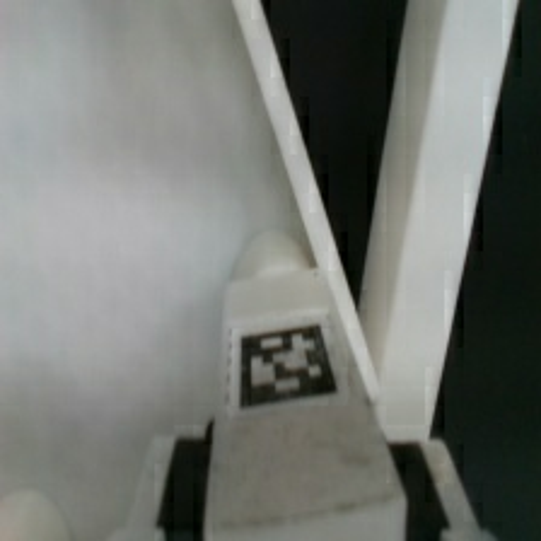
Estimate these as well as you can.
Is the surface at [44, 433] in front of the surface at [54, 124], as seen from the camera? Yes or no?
no
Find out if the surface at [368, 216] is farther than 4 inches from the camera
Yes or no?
yes
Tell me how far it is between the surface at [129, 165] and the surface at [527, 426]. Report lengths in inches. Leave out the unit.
7.1
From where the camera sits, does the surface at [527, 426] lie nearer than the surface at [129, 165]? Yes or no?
no
